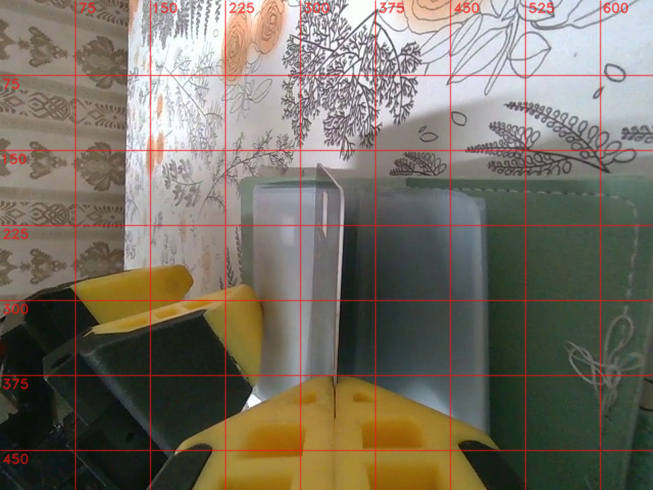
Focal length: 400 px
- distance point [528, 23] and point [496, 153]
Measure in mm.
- 28 millimetres
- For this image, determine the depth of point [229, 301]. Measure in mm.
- 148 millimetres
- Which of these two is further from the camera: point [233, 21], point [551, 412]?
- point [233, 21]
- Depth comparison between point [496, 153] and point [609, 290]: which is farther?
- point [496, 153]
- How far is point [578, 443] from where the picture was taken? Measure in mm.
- 78 millimetres
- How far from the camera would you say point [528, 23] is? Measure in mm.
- 87 millimetres
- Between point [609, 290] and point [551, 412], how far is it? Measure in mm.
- 28 millimetres
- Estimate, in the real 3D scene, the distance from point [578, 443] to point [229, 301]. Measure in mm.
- 113 millimetres
